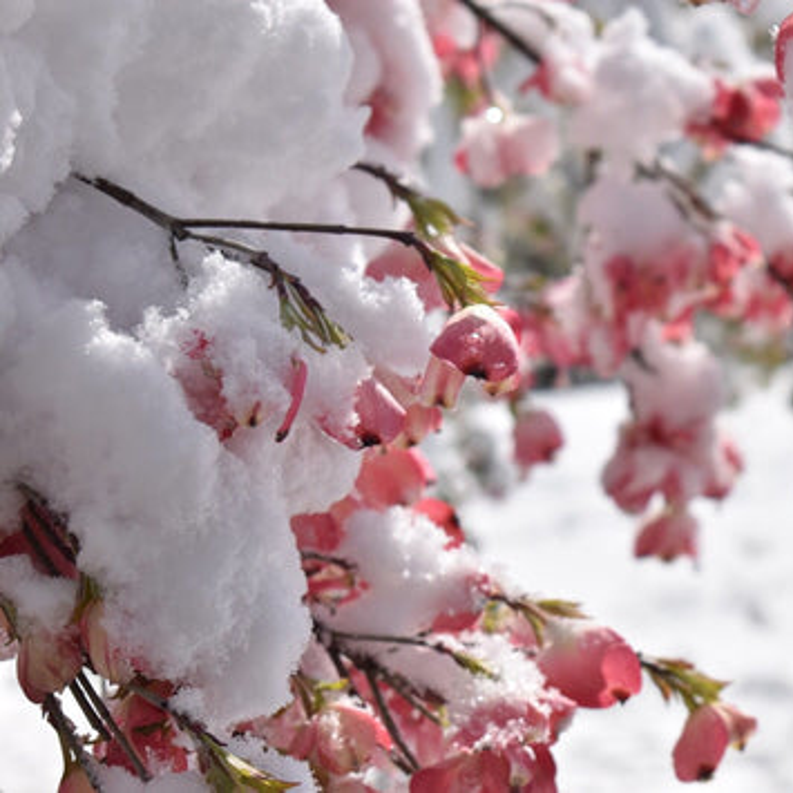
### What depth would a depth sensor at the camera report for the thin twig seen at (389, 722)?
635mm

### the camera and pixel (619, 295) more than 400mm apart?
yep

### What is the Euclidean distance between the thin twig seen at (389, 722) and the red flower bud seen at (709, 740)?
111mm

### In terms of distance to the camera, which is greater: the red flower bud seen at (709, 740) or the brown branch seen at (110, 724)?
the red flower bud

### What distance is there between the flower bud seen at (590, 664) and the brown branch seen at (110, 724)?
167mm

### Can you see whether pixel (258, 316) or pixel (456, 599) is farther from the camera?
pixel (456, 599)

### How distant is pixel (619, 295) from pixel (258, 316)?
355mm

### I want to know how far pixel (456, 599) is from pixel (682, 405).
310mm

